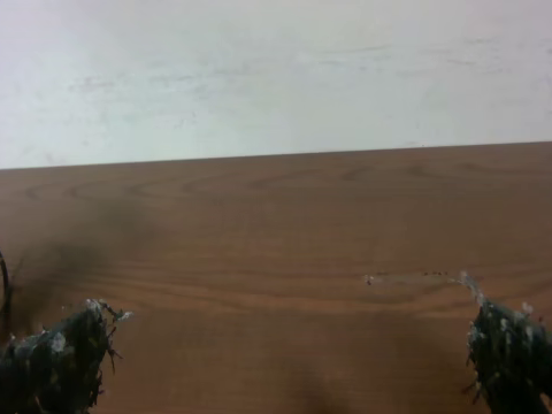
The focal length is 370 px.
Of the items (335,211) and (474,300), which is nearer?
(474,300)

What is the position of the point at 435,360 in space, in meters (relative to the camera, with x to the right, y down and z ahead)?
(0.117, 0.112, 0.271)

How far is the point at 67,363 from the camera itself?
82mm

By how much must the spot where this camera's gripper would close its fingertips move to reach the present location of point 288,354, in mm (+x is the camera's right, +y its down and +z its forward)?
(9, 81, 197)

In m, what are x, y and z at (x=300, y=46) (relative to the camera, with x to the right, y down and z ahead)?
(0.037, -0.234, 0.542)

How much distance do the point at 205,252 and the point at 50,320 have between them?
0.161m

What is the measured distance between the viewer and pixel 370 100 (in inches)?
22.26

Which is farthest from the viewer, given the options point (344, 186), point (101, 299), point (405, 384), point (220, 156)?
point (220, 156)

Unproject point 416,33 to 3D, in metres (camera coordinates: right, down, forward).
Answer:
(0.196, -0.240, 0.511)

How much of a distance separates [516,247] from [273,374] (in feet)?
0.880

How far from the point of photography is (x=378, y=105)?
567 millimetres

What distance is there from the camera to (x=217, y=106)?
23.90 inches

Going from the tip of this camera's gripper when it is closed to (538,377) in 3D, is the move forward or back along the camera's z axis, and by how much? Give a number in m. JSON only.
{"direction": "back", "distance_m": 0.028}

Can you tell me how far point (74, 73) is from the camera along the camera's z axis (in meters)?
0.615

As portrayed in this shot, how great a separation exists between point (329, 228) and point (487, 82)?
13.01 inches

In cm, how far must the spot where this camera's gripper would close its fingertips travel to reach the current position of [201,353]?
23.2

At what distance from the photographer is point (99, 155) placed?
2.257 feet

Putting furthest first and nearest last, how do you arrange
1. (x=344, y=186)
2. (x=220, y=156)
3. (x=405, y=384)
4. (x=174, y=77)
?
(x=220, y=156)
(x=174, y=77)
(x=344, y=186)
(x=405, y=384)

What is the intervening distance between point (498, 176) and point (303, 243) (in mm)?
284

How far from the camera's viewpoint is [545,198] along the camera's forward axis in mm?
431

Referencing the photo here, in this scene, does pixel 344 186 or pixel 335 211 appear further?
pixel 344 186

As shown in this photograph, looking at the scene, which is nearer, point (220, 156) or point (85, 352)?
point (85, 352)

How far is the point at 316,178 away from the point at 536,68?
0.340 metres

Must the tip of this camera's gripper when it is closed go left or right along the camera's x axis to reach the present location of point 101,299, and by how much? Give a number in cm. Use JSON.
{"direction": "left", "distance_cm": 17.3}

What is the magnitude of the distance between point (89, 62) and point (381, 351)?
605 millimetres

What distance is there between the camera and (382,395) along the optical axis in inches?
10.02

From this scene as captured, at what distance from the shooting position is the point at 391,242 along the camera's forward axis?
15.61 inches
